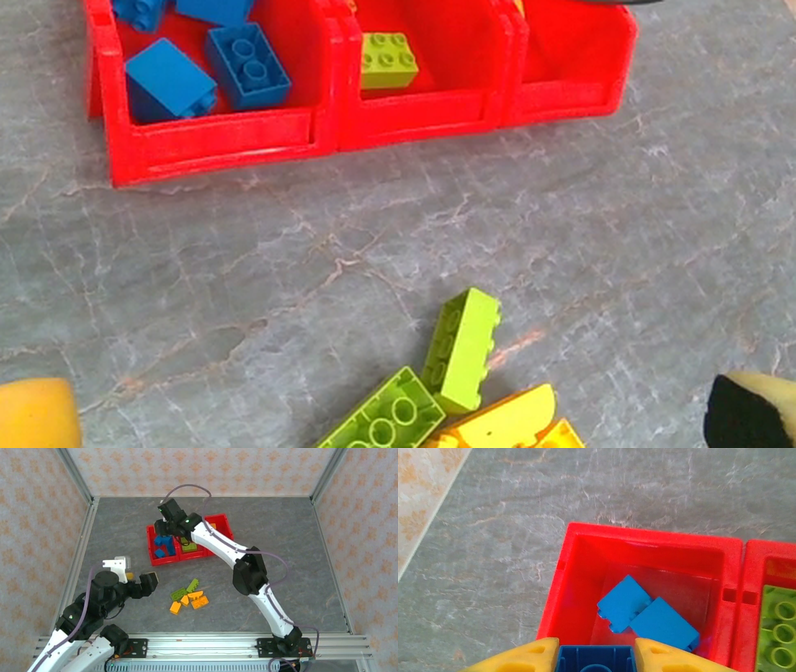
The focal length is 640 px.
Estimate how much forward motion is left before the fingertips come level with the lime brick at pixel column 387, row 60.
13.4 in
